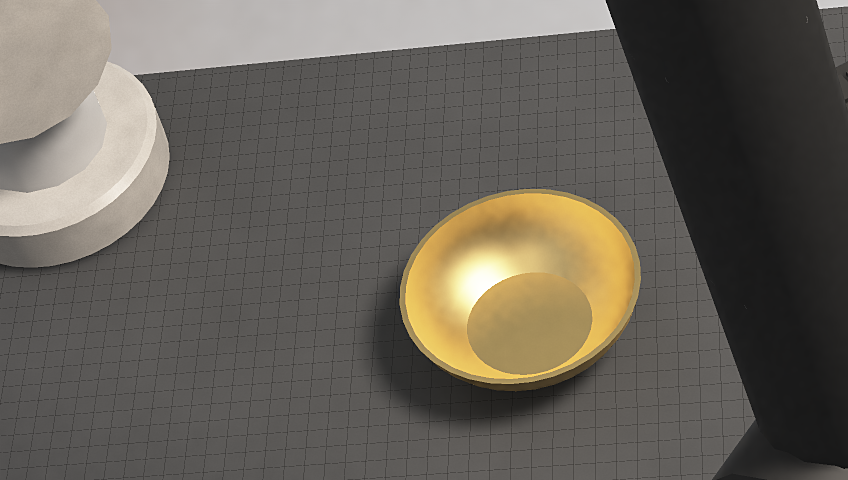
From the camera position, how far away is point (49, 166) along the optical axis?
136.6 centimetres

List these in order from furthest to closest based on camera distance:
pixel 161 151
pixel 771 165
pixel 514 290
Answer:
pixel 161 151 → pixel 514 290 → pixel 771 165

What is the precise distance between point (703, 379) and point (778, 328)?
323 millimetres

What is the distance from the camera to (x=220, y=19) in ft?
7.86

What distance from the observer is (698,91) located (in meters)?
0.86

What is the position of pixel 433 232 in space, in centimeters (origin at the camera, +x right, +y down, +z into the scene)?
(0.5, -0.4, 130.8)

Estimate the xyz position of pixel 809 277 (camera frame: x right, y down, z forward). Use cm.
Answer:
(13.8, 1.3, 92.6)

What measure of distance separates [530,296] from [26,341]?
0.27 m

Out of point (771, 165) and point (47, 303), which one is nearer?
point (771, 165)

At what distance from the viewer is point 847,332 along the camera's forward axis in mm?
950

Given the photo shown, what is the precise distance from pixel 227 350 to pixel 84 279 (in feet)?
0.33

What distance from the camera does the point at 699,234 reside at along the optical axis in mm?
928

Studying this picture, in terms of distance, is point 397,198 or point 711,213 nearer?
point 711,213

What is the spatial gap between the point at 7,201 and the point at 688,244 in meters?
0.36

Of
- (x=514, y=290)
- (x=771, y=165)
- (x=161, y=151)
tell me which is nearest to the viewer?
(x=771, y=165)

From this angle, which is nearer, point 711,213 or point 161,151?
point 711,213

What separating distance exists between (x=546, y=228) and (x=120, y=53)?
3.737ft

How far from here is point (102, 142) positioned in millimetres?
1390

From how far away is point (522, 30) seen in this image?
7.603ft

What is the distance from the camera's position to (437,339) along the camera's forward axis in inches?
50.86

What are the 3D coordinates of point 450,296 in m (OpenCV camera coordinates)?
(0.013, 0.029, 1.313)

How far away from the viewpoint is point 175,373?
4.364ft

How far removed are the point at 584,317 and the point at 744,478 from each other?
293 mm
